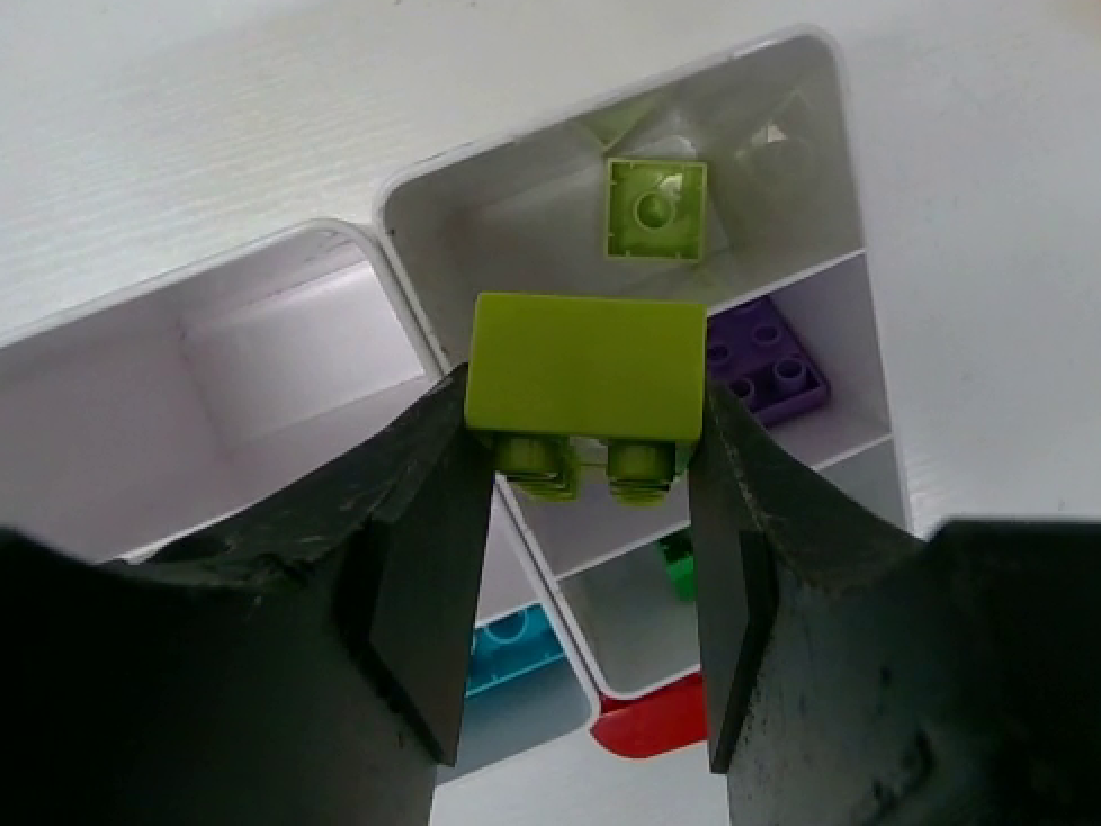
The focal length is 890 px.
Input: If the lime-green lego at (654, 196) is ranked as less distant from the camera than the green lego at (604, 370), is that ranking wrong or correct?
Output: wrong
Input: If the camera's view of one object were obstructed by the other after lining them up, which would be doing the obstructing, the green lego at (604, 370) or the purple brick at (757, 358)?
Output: the green lego
